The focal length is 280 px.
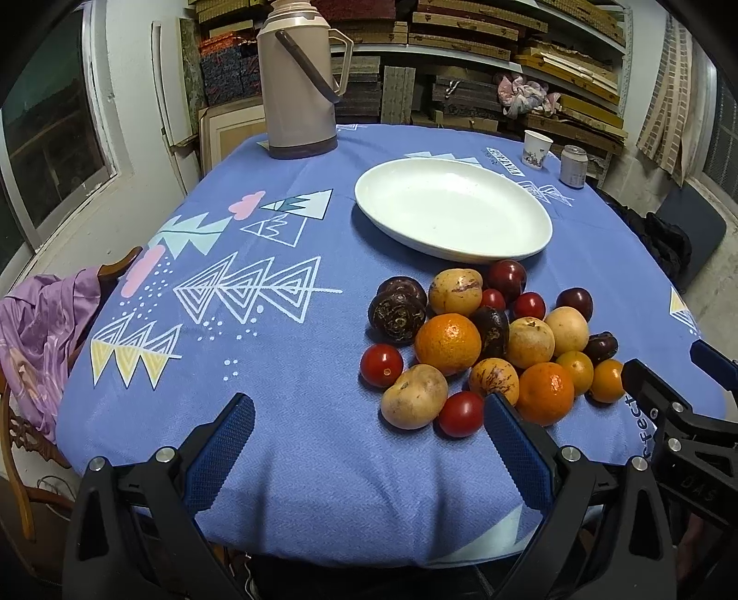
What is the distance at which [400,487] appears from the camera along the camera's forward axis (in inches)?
6.05

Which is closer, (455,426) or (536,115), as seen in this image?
(455,426)

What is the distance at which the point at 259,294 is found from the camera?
0.865 feet

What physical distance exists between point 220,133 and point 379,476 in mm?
1724

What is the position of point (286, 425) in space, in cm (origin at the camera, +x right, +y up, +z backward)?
(-5.9, -7.8, -18.2)

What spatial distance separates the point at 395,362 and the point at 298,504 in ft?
0.38

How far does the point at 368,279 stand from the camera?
0.28m

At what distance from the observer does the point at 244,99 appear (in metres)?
1.08

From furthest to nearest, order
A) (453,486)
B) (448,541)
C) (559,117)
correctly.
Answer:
(559,117)
(453,486)
(448,541)

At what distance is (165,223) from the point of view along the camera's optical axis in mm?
351

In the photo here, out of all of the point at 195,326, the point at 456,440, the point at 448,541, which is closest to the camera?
the point at 448,541

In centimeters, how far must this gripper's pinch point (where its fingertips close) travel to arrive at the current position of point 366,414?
6.7

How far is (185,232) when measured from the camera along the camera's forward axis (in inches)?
13.33

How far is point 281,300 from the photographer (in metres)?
0.26

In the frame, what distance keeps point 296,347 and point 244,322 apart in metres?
0.06

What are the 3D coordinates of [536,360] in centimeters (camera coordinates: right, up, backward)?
(12.3, -3.4, -18.3)

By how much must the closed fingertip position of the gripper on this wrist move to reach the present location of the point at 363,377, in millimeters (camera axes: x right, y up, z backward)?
(-5, -9, -64)

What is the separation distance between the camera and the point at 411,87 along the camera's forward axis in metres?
1.13

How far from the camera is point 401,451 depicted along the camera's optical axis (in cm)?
17.0

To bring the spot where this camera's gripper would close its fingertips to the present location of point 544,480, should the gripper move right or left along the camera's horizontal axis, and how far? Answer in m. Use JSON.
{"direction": "right", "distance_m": 0.049}

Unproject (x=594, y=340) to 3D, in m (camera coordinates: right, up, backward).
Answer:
(0.197, -0.023, -0.191)

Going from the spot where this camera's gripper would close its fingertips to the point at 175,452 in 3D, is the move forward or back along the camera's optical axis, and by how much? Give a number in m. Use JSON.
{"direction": "back", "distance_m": 0.067}

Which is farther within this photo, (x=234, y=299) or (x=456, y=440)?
(x=234, y=299)

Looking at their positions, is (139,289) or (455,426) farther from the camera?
(139,289)

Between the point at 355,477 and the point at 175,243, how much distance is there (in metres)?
0.37

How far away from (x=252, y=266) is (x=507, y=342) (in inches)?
10.31

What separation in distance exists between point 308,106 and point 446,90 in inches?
44.34
